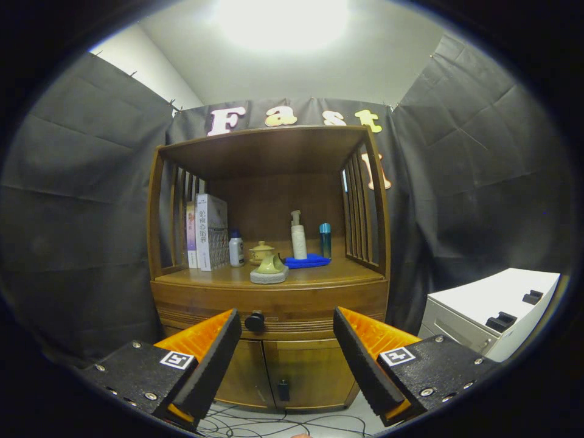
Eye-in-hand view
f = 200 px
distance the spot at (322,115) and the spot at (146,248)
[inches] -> Somewhere around 66 in.
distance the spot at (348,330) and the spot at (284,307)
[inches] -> Somewhere around 12 in.
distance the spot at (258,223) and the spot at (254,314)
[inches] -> Somewhere around 18 in.
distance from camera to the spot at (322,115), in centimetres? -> Maybe 143 cm.
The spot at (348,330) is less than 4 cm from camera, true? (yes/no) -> no
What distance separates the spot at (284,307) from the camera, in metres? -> Maybe 0.37 m.
